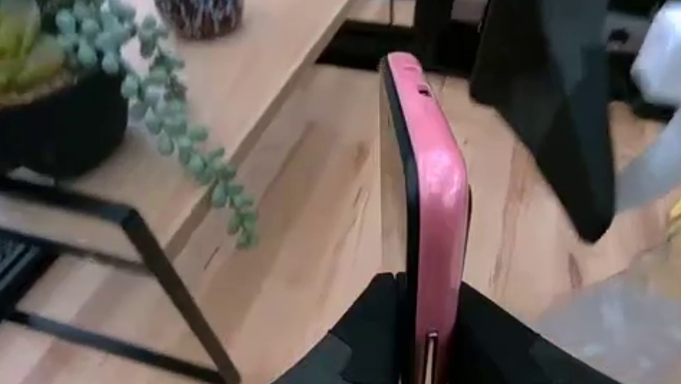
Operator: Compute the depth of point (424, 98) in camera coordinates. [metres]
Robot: 0.092 metres
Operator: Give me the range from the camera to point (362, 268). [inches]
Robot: 15.1 inches
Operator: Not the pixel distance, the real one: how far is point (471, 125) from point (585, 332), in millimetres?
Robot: 350 millimetres
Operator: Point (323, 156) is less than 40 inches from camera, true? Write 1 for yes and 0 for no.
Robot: 1
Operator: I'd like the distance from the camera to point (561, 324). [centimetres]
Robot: 19.5 centimetres
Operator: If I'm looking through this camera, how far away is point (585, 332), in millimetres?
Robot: 179 millimetres
